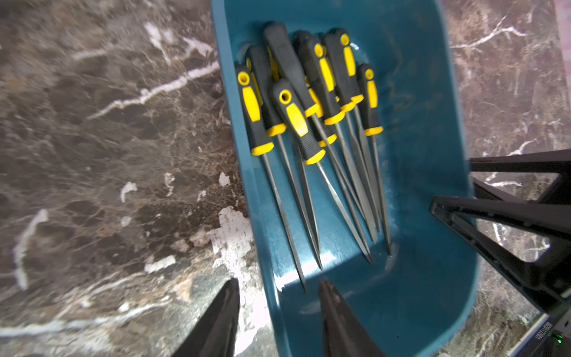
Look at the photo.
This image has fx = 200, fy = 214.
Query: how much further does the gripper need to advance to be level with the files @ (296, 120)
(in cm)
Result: Estimated 8 cm.
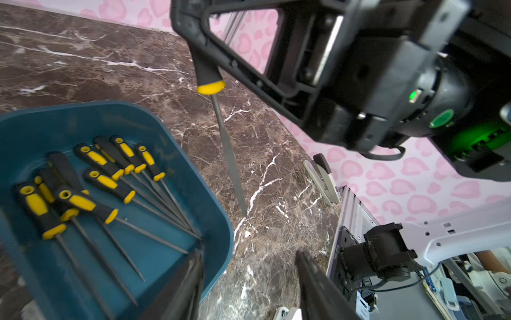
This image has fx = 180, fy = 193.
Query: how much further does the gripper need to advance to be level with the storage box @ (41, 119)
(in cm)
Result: Estimated 12 cm.
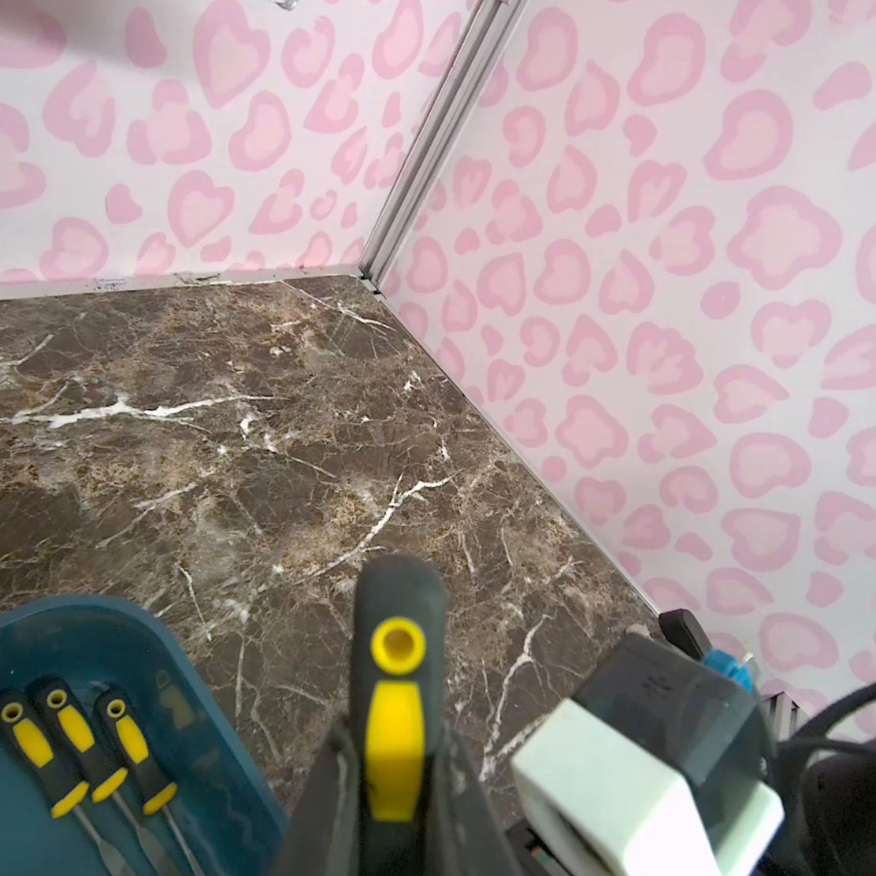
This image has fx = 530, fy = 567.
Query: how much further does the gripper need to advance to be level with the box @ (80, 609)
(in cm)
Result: Estimated 13 cm.
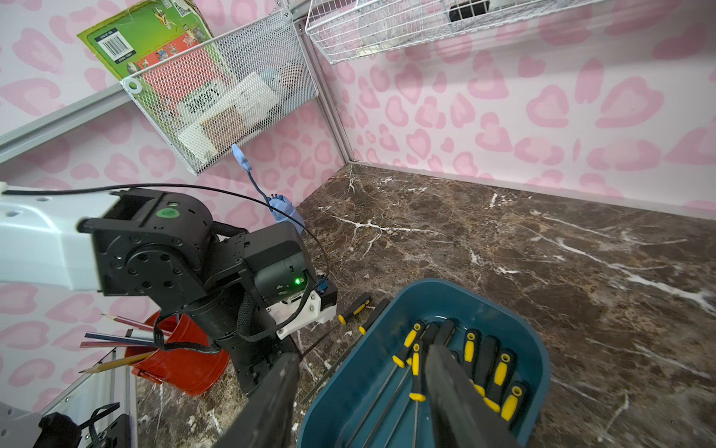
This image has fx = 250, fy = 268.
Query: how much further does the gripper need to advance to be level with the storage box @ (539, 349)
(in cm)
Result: Estimated 10 cm.
